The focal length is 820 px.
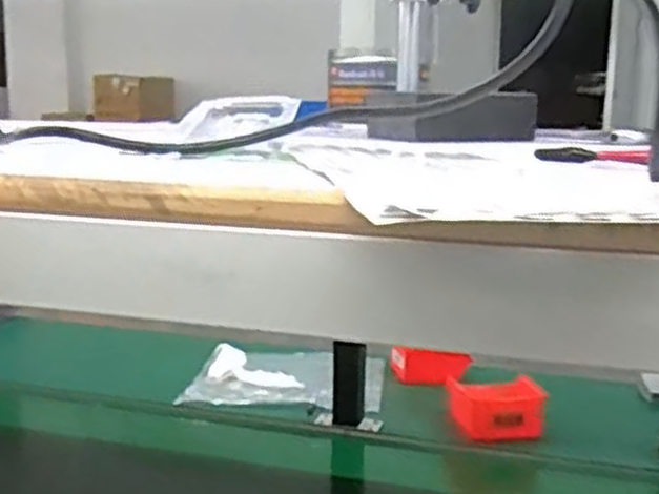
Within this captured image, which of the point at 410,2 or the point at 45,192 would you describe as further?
the point at 410,2

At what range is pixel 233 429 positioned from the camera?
129.4 cm

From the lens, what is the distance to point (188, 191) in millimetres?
317

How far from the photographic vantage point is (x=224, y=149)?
19.17 inches

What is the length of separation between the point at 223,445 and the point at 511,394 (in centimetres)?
45.2

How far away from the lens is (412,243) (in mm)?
288

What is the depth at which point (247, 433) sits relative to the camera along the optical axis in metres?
1.29

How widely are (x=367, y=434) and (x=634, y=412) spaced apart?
0.52 m

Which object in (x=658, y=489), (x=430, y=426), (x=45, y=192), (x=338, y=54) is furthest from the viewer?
(x=430, y=426)

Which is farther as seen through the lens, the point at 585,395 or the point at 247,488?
the point at 585,395

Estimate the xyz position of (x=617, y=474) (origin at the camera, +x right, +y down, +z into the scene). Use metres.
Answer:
(0.415, 0.328, 1.179)

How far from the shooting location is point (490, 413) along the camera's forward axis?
117.8 cm

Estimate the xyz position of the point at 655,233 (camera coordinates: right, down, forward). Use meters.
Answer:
(0.107, -0.004, 0.268)

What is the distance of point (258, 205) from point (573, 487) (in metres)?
1.04

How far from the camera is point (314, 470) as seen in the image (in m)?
1.23

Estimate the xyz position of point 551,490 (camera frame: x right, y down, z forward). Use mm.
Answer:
(329, 361, 1217)

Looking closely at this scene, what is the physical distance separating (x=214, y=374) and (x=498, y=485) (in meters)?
0.51

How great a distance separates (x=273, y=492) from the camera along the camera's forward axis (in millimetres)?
1246

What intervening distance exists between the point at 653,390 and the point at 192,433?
0.77 m

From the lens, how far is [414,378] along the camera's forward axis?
1.43 m

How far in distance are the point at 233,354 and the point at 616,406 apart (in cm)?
68.8

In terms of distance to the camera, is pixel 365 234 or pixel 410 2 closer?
pixel 365 234

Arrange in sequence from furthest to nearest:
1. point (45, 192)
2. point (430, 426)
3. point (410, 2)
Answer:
point (430, 426)
point (410, 2)
point (45, 192)
